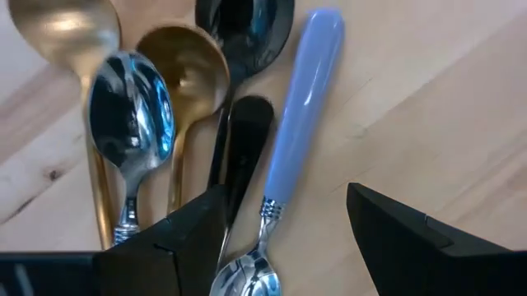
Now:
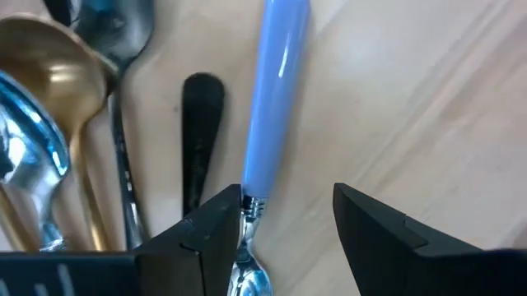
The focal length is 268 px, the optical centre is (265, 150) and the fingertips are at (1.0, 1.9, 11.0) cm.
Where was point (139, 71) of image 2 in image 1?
[254, 87]
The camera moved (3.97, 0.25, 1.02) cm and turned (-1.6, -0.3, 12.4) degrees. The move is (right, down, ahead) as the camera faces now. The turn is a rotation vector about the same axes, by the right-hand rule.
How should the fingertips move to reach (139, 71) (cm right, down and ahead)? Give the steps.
Same point in image 1: (254, 87)
Lens distortion: small
Corrected for the turn = (254, 87) rotated by (1.6, 0.3, -12.4) degrees = (241, 83)
Disparity in x = 241 - 139 = 102 px
Pixels from centre = 241 - 265 = -24 px
Depth = (focal length * move right - pixels from centre * move ahead) / disparity = (268 * 3.97 - (-24) * 1.02) / 102 = (1063.96 - (-24.48)) / 102 = 1088.44 / 102 = 10.7 cm
Right of the camera = (x - centre x) * depth / focal length = (139 - 265) * 10.7 / 268 = -5.0 cm
Down from the camera = (y - centre y) * depth / focal length = (71 - 150) * 10.7 / 268 = -3.2 cm
Offset = (right, down, depth) - fingertips = (-5.0, -3.2, 10.7) - (1.0, 1.9, 11.0) = (-6.0, -5.1, -0.3) cm
Between the fingers? no
